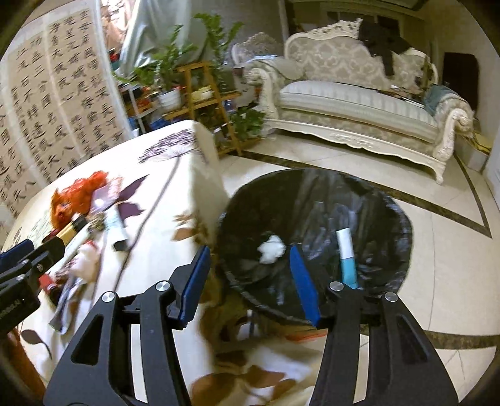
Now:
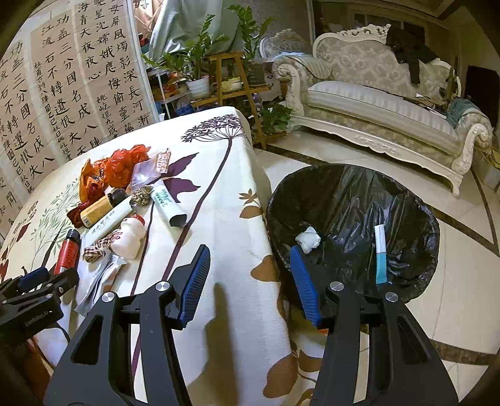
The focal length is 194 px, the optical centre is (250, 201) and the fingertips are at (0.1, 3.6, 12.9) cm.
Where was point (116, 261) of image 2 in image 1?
[78, 282]
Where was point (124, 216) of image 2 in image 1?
[82, 243]
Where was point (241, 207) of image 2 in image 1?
[173, 230]
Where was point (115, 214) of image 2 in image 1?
[76, 240]
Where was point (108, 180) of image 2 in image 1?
[73, 207]
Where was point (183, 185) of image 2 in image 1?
[131, 209]
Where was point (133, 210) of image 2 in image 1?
[91, 236]
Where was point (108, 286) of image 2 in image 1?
[74, 302]
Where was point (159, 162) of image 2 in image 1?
[112, 188]
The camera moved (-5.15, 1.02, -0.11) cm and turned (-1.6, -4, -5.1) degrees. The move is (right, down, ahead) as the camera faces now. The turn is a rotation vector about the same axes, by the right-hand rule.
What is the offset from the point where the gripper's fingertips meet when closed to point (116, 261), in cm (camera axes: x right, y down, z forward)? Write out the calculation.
Match in image 1: (78, 282)
Lens distortion: too large to triangulate
Depth by eye: about 13.7 cm
Right of the camera: about -12.0 cm
Down from the camera: about 5.4 cm
Offset = (right, down, depth) - fingertips = (-12.0, 5.4, 13.7) - (0.1, 3.6, 12.9) = (-12.1, 1.8, 0.8) cm
Between the fingers? no
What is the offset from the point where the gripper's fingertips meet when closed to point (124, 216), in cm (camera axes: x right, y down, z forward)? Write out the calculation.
Match in image 1: (82, 243)
Lens distortion: too large to triangulate
Depth by eye: about 17.2 cm
Right of the camera: about -13.4 cm
Down from the camera: about 1.6 cm
Offset = (right, down, depth) - fingertips = (-13.4, 1.6, 17.2) - (0.1, 3.6, 12.9) = (-13.5, -2.0, 4.3) cm
Between the fingers? no
